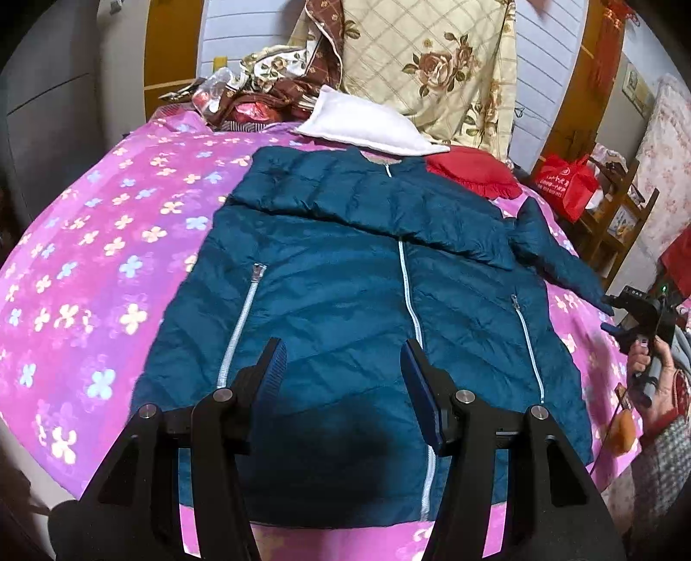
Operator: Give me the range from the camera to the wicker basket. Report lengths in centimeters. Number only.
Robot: Not in frame
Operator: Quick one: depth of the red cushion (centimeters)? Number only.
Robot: 63.3
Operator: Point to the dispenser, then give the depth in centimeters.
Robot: Not found
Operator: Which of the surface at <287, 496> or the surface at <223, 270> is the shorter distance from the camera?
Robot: surface at <287, 496>
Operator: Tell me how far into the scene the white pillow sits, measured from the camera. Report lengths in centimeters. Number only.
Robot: 66.8
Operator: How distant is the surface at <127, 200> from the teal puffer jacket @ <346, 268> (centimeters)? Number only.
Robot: 44.9
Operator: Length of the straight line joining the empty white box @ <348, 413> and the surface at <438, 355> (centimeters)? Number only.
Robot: Not in this picture
